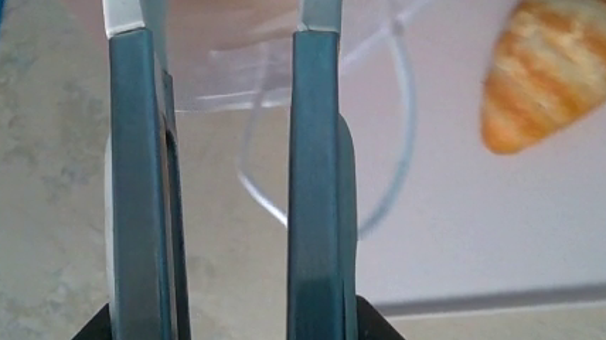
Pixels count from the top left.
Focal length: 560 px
<question>As seen in the picture, which way should the gripper move horizontally to close the gap between itself and the striped croissant-shaped pastry at column 568, row 61?
A) right
B) left</question>
<answer>A)</answer>
<question>Does pushing the gripper 390 mm ahead make its fingertips overshoot the striped croissant-shaped pastry at column 568, row 61?
A) No
B) Yes</question>
<answer>B)</answer>
